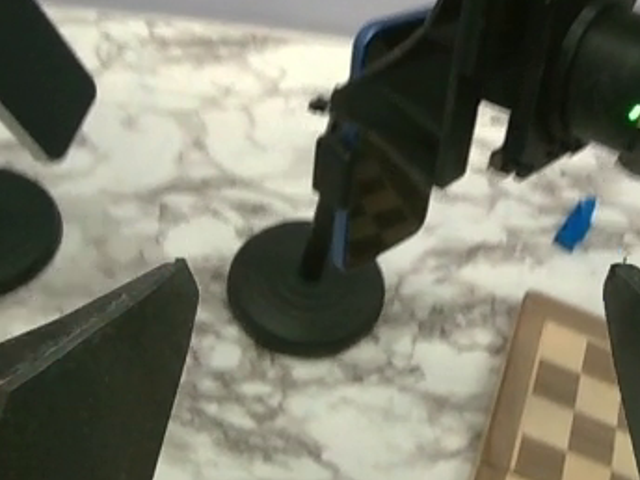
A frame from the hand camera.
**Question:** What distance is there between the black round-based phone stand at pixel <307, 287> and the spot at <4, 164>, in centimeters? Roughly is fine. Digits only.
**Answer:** 25

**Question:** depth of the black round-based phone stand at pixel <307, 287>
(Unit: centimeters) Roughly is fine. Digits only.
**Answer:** 52

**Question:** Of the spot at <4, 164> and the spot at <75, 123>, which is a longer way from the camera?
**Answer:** spot at <4, 164>

